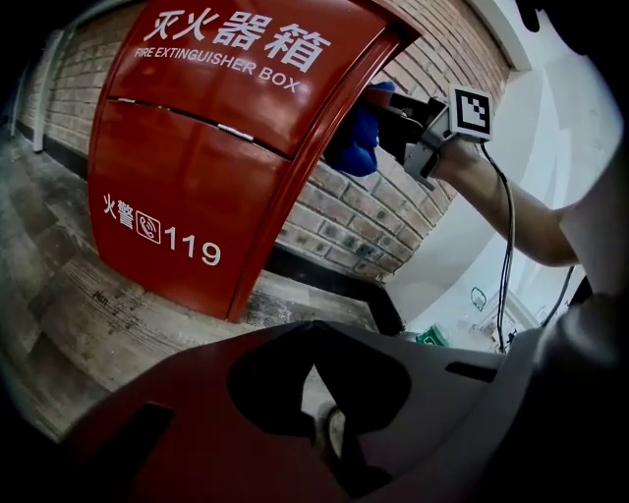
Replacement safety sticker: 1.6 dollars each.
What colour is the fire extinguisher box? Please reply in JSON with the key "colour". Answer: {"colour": "red"}
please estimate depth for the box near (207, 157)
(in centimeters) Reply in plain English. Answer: The camera sees the box near (207, 157) at a depth of 11.5 cm.
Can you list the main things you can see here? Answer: I can see a fire extinguisher box, a brick wall, a tiled floor, a person's arm, a device with a black-and-white square marker, some cables and the dark gripper jaws.
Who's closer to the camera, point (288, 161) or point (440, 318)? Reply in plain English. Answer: Point (288, 161) and point (440, 318) differ in depth, and the closer of them is point (288, 161).
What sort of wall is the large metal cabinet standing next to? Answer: The cabinet is standing next to a brick wall.
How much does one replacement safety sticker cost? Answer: One replacement safety sticker costs 1.6 dollars.
